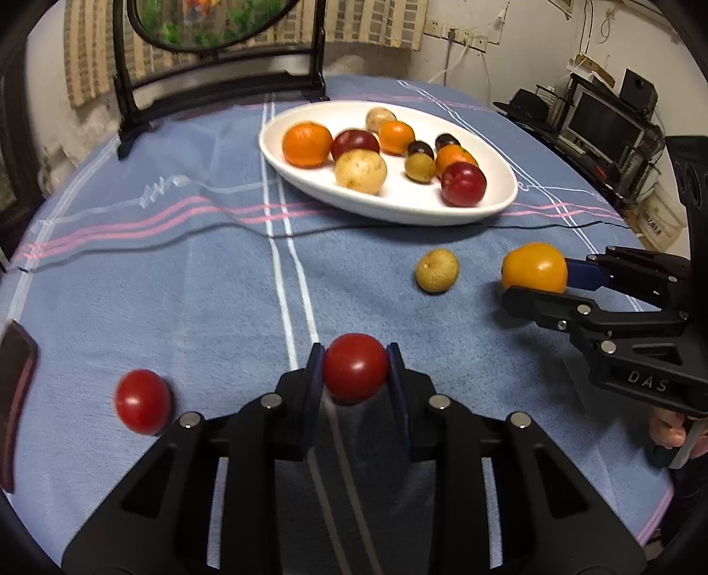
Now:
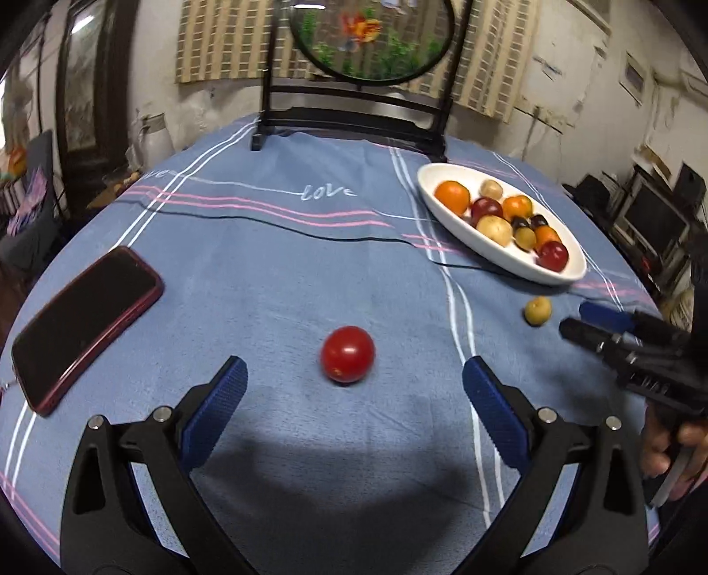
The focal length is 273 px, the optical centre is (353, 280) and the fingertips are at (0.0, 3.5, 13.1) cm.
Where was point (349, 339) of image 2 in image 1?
[133, 387]
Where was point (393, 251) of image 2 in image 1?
[214, 242]
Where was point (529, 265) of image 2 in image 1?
[413, 208]
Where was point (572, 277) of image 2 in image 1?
[496, 206]
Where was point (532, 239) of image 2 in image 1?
[430, 165]
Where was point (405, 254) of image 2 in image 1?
[228, 242]
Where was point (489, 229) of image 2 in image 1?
[346, 171]
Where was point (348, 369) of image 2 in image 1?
[136, 423]
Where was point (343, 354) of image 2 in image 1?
[128, 407]
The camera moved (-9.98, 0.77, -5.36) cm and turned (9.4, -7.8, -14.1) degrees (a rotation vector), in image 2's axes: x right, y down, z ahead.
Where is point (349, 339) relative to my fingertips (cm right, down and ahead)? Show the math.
Same point in image 1: (133, 387)
Lens distortion: too large to triangulate
Depth by eye: about 14.2 cm
Right of the camera = (x - centre x) * depth / focal length = (349 - 353) * 14.2 / 273 = -0.2 cm
Down from the camera = (y - centre y) * depth / focal length = (339 - 280) * 14.2 / 273 = 3.1 cm
From the fingertips = (right, down, depth) - fingertips = (-0.2, 3.1, 14.2) - (0.0, 3.5, 13.1) = (-0.2, -0.4, 1.1) cm
Would the fingertips close on that exact spot? maybe
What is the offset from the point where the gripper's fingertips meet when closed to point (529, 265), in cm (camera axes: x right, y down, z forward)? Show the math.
Same point in image 1: (413, 208)
Lens distortion: too large to triangulate
Depth by eye: about 20.9 cm
Right of the camera: about 15.9 cm
Down from the camera: about -1.3 cm
From the fingertips = (right, down, depth) - fingertips = (15.9, -1.3, 20.9) - (0.0, 3.5, 13.1) = (15.9, -4.8, 7.8) cm
Would the fingertips close on that exact spot? no
